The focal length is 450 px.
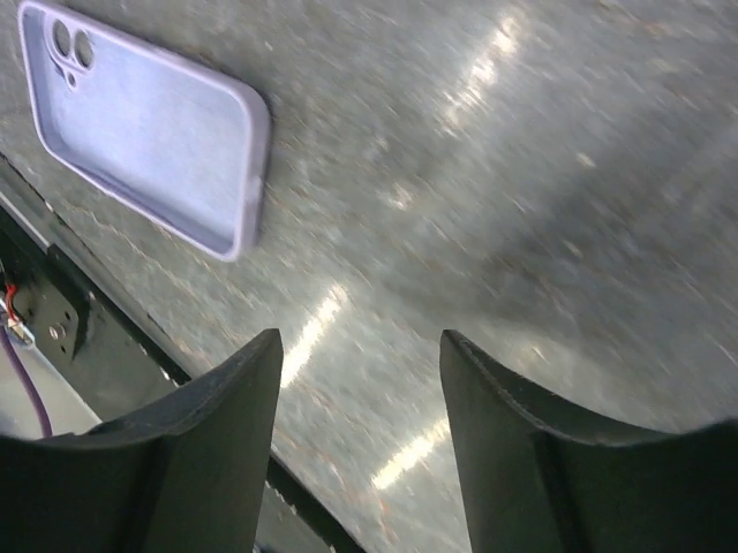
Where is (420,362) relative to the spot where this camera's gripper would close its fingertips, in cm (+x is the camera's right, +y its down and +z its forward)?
(2.3, 1.3, 3.2)

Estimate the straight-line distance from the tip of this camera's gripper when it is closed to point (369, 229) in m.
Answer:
0.04

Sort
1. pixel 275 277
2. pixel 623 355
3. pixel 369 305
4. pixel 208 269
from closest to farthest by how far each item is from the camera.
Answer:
pixel 623 355 < pixel 369 305 < pixel 275 277 < pixel 208 269

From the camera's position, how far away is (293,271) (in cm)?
19.9

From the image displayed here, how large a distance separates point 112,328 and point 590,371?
0.29m

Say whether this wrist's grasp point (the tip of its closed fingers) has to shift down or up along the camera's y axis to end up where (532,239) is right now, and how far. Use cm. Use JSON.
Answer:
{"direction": "up", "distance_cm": 3.3}

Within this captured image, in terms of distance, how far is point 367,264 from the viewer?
177 mm

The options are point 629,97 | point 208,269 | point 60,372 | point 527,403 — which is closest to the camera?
point 527,403

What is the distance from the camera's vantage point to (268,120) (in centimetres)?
17.5

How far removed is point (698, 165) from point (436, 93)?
0.243ft

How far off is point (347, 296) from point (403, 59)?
9.2 cm

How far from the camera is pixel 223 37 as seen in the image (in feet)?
0.57

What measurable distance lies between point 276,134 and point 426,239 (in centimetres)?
7.3

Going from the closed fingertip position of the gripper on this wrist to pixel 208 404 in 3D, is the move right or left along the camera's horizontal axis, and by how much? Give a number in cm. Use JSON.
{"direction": "left", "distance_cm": 2.8}

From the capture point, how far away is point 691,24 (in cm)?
10.5

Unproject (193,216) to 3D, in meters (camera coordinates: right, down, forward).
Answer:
(-0.083, -0.029, 0.215)

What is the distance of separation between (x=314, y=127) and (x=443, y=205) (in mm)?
57

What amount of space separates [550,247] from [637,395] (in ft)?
0.18

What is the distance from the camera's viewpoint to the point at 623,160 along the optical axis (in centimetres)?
12.2

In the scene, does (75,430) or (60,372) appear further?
(75,430)

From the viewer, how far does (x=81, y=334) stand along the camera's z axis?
12.49 inches

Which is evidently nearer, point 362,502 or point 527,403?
point 527,403

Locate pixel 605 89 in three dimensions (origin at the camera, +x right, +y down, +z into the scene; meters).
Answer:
(0.063, -0.050, 0.118)

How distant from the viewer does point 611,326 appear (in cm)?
13.8

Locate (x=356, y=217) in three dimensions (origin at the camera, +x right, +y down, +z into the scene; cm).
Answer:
(-0.4, -2.3, 17.2)

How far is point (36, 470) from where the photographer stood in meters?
0.04

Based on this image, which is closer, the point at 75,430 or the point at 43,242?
the point at 43,242
